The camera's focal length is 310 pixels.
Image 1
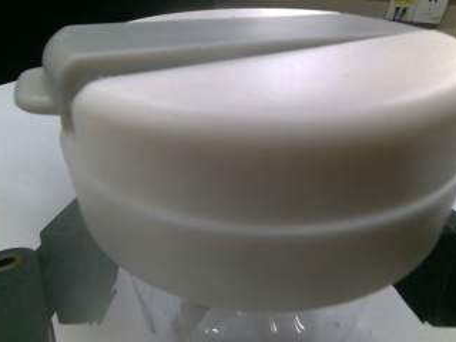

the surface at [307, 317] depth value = 12.7 cm.
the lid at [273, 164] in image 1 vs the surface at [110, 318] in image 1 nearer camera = The lid at [273, 164] in image 1.
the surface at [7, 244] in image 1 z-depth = 16.3 cm.
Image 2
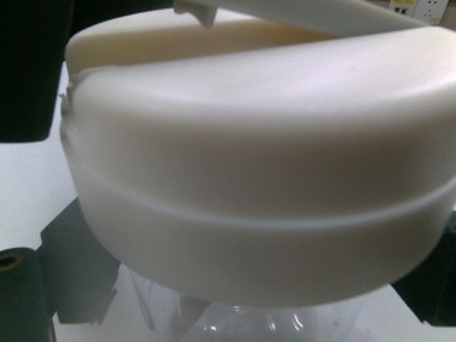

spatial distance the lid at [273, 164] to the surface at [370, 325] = 11.8 cm.
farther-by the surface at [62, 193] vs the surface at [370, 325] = 6.4 cm.
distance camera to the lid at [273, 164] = 4.6 cm.
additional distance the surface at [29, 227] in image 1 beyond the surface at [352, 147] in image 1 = 12.9 cm.
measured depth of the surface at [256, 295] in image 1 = 5.5 cm.
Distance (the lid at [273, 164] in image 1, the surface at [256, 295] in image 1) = 2.6 cm.
